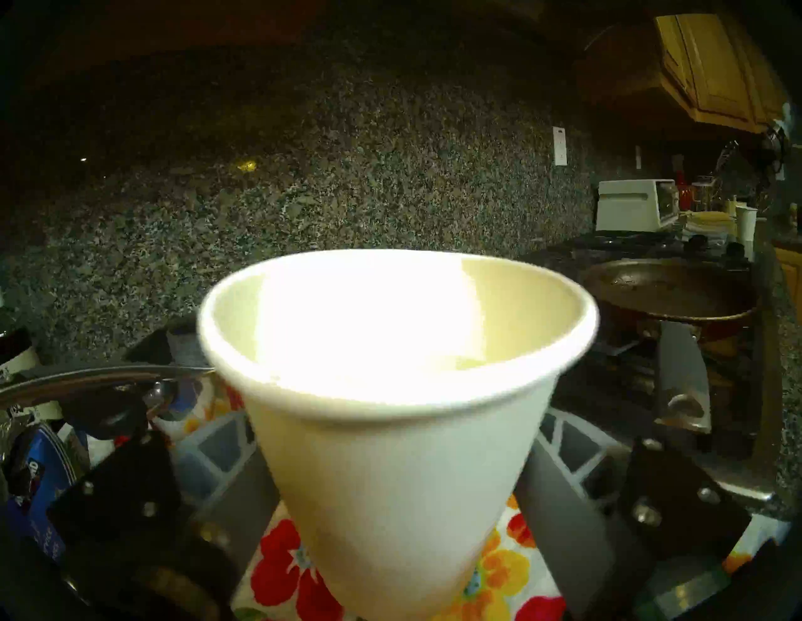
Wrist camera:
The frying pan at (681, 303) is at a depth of 0.324m.
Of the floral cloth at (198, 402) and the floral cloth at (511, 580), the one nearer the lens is the floral cloth at (511, 580).
